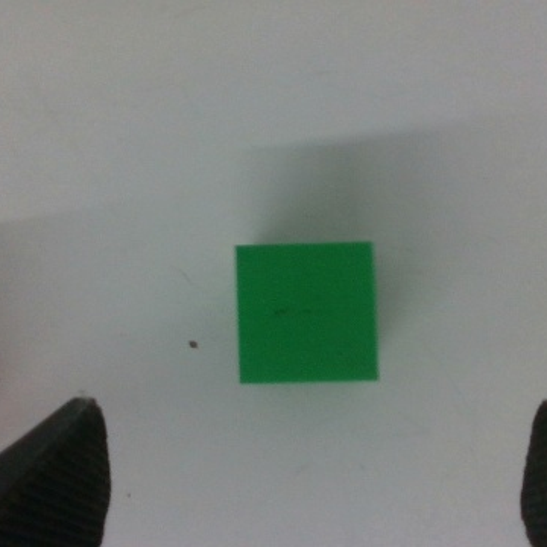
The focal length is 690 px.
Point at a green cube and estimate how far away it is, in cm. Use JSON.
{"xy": [307, 313], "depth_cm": 24.5}
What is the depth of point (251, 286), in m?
0.24
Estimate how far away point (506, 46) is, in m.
0.30
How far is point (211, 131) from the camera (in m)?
0.30
